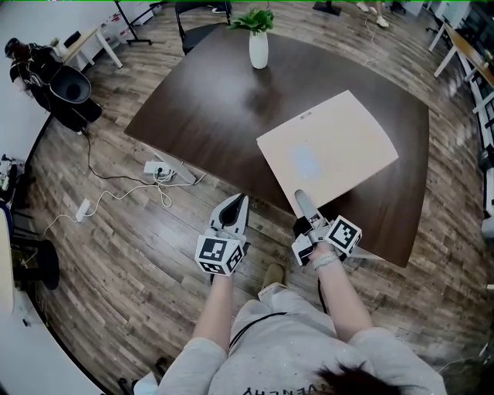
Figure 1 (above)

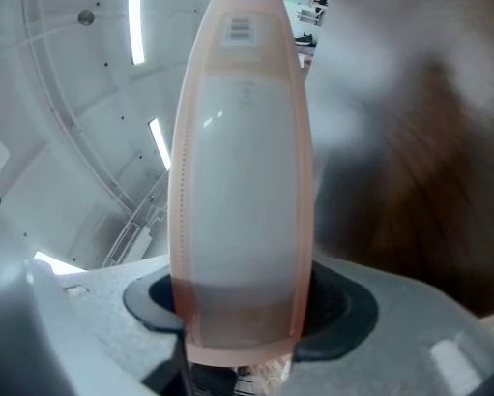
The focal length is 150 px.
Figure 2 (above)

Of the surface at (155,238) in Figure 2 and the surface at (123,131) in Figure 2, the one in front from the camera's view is the surface at (123,131) in Figure 2.
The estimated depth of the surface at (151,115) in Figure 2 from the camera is 2.86 metres.
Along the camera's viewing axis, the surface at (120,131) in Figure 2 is 2.21 metres out.
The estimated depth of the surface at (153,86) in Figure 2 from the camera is 2.47 metres.
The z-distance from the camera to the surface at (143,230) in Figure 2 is 2.95 metres.
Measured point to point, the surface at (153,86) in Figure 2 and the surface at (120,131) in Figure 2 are 1.33 metres apart.
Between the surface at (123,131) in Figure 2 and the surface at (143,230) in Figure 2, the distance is 2.20 metres.
